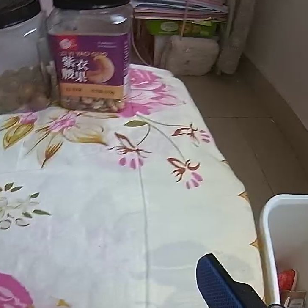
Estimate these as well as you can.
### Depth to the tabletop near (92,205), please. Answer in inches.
Approx. 10.1 in

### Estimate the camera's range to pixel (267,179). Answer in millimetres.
Approx. 665 mm

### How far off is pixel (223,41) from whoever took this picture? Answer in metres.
Approx. 0.851 m

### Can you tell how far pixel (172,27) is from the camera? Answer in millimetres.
Approx. 794 mm

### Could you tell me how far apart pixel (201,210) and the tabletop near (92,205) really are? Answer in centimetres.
Approx. 11.5 cm

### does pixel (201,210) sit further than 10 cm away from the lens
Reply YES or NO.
YES

